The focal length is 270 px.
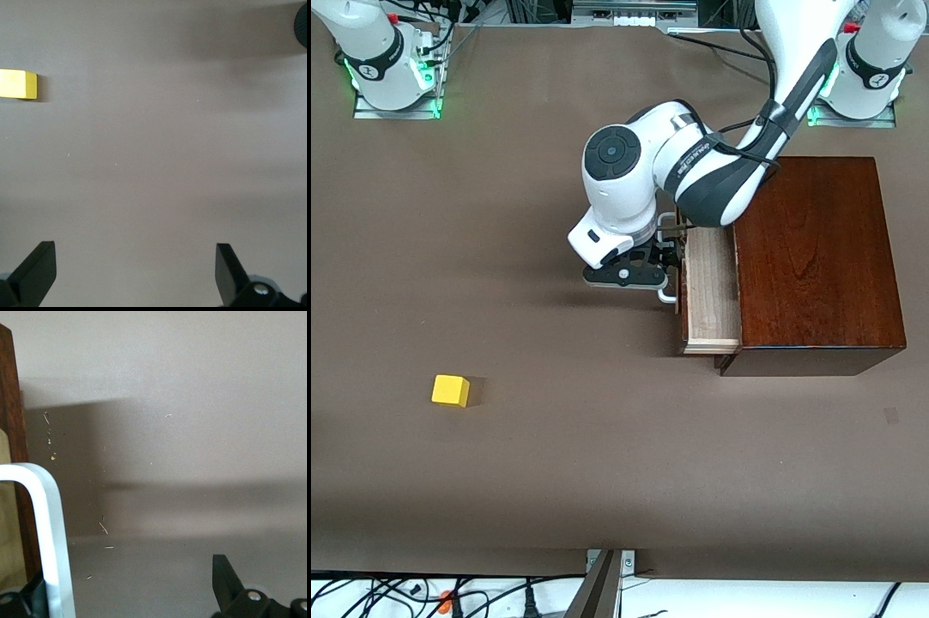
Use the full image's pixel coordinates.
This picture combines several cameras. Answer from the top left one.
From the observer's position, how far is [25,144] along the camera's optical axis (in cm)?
55.5

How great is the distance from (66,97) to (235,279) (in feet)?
1.636

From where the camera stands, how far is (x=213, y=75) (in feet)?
1.717

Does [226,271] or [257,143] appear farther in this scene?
[257,143]

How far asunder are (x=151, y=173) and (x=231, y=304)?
46.0cm

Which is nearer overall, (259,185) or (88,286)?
(259,185)

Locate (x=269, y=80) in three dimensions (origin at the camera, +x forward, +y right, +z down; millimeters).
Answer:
(522, 225, -141)

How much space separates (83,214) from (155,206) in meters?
0.154

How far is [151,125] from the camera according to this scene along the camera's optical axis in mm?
542

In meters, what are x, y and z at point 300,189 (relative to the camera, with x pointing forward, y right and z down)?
(0.553, 0.302, 0.074)

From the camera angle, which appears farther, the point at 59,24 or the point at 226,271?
the point at 59,24

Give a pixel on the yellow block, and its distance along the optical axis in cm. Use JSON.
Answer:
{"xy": [17, 84], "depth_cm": 48.6}

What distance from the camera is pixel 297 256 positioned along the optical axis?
0.576 m

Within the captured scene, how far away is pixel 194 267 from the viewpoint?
58.7cm

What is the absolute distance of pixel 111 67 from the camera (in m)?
0.527

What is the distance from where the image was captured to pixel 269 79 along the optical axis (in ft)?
1.709

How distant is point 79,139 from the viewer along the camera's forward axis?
55.0 cm

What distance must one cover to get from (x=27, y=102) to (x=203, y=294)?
548mm
